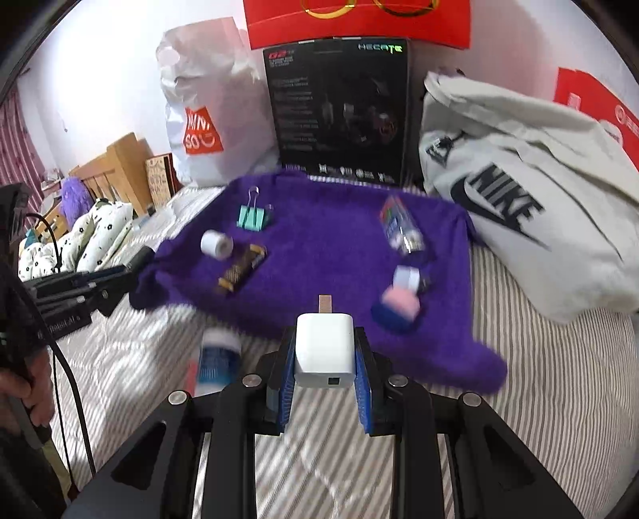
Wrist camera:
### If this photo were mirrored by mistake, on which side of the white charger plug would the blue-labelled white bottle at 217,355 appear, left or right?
right

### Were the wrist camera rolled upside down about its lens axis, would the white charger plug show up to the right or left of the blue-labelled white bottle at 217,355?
left

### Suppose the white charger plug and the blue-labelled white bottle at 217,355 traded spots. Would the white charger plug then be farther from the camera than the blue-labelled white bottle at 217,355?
yes

